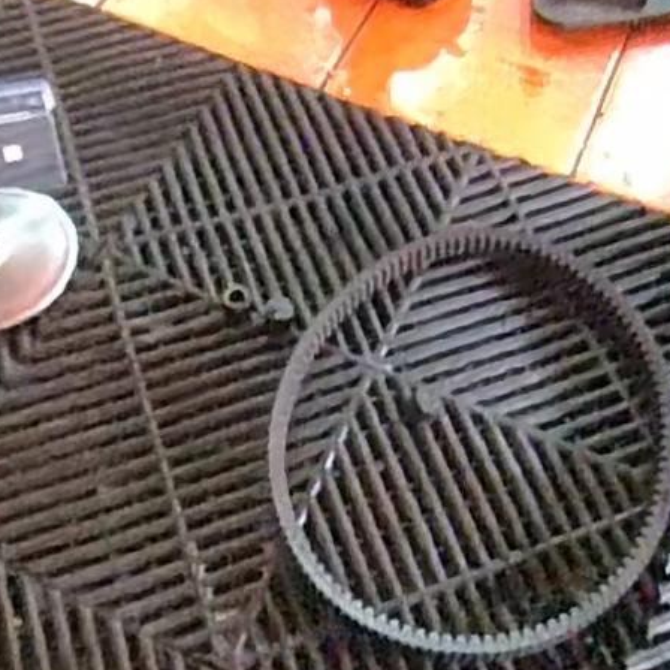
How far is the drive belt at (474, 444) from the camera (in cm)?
53.7
